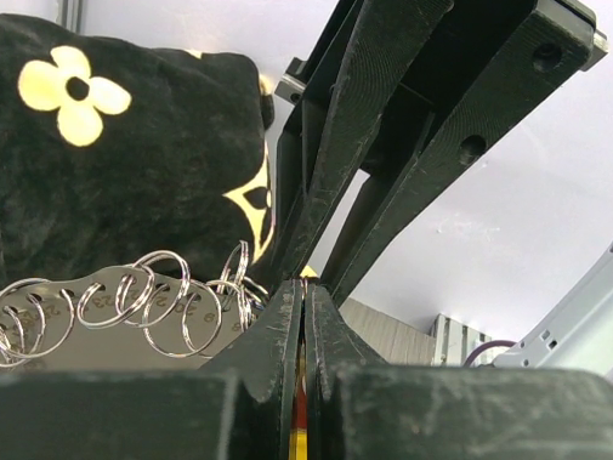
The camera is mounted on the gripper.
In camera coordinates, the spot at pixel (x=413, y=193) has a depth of 156 millimeters.
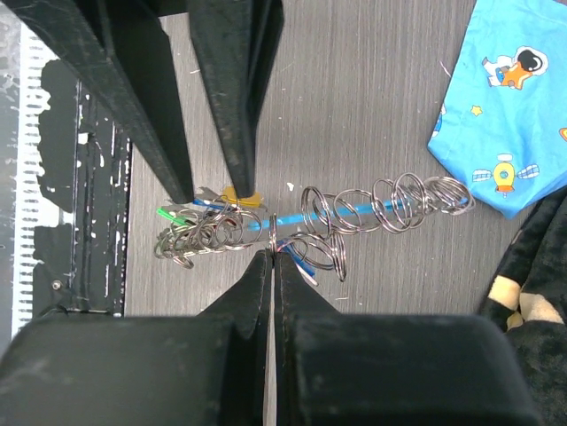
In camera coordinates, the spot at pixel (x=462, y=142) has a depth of 415 millimeters.
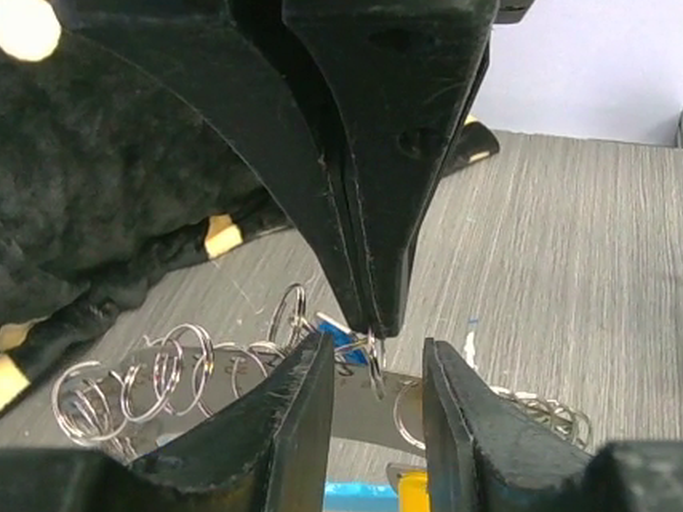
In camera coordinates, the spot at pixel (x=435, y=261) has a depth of 515 millimeters.
